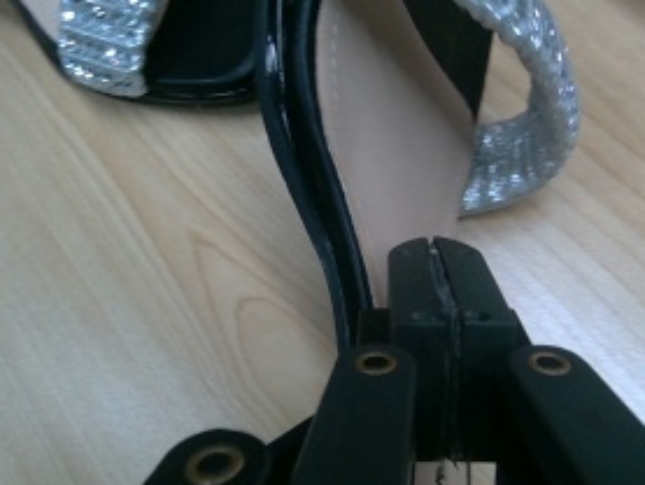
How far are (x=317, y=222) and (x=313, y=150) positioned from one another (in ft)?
0.044

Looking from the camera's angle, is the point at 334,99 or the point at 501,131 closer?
the point at 334,99

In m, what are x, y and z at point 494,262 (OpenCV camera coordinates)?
(0.057, 0.006, 0.160)

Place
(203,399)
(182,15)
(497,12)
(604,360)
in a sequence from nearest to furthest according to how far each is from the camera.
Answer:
(497,12), (604,360), (203,399), (182,15)

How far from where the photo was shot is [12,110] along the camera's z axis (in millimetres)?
220

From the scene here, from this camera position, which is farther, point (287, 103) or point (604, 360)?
point (604, 360)

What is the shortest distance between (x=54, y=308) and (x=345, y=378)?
0.155m

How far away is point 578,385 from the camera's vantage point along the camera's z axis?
0.060m

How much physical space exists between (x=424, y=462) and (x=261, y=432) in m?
0.098

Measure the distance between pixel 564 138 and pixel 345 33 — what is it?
0.079 m

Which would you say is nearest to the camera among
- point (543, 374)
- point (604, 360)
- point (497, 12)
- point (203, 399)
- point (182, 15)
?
point (543, 374)

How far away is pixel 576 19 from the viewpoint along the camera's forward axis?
0.182 m

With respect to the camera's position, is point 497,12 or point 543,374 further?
point 497,12

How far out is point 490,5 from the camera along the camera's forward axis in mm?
90

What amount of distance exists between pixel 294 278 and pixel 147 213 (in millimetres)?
61

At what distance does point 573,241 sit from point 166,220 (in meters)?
0.142

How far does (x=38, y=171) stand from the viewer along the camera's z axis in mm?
208

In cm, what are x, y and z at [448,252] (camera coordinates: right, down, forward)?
(2.5, 0.2, 9.7)

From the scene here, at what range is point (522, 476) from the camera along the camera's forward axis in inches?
2.45

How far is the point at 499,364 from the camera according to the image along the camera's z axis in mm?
69

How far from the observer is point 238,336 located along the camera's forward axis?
17.0 centimetres

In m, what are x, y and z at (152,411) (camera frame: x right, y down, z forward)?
(-0.053, 0.054, 0.168)

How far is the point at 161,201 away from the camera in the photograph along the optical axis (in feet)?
0.633
